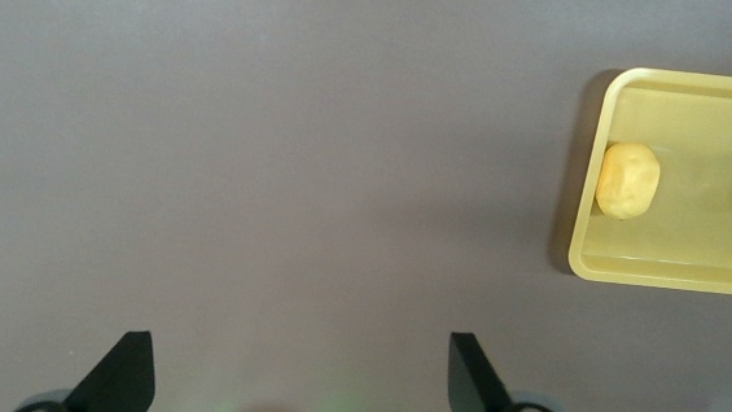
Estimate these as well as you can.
Measured end to end, the potato located at x=627, y=180 is approximately nine centimetres.
From the viewpoint of this photo, the potato located at x=627, y=180 is fifty-seven centimetres away.
From the potato located at x=627, y=180 to the tray located at x=679, y=250 it is fifteen centimetres.
The distance between the camera and the tray located at x=679, y=250 comes out to sixty-three centimetres.
